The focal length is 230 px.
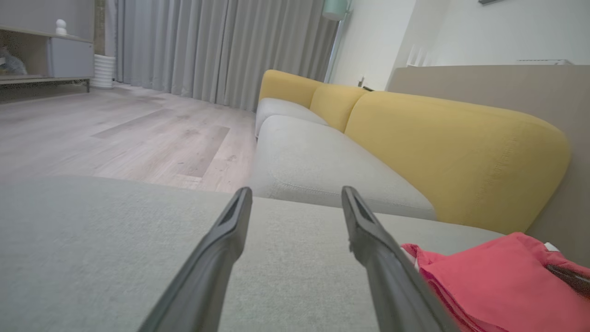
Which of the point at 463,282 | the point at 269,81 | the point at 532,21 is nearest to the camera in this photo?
the point at 463,282

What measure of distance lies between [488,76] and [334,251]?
47.96 inches

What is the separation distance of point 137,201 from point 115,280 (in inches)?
5.80

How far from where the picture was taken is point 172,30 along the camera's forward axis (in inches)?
117.02

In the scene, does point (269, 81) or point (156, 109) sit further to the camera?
point (269, 81)

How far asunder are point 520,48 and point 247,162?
165.5 cm

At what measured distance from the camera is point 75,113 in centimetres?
156.7

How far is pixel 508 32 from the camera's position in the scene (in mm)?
1156

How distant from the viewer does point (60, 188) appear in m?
0.302

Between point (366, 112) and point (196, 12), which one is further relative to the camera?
point (196, 12)

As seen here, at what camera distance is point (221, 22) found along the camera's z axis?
3027mm

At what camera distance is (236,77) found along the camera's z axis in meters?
3.325

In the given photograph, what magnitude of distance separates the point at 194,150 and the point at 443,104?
4.652 ft

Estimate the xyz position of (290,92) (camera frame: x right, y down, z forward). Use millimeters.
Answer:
(-55, -1005, 2705)

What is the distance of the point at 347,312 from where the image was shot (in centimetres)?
21.5

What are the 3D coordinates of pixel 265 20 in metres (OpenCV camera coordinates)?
(-0.411, -2.177, 3.092)

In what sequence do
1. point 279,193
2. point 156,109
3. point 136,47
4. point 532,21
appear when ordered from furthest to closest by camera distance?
point 136,47, point 156,109, point 532,21, point 279,193

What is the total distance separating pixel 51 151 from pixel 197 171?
68.3 centimetres

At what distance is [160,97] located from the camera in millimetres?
2845

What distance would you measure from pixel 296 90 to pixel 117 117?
180.4cm

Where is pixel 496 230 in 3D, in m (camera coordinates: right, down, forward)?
(0.642, 0.176, 0.690)

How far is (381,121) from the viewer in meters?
1.215

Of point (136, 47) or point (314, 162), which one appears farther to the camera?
point (136, 47)
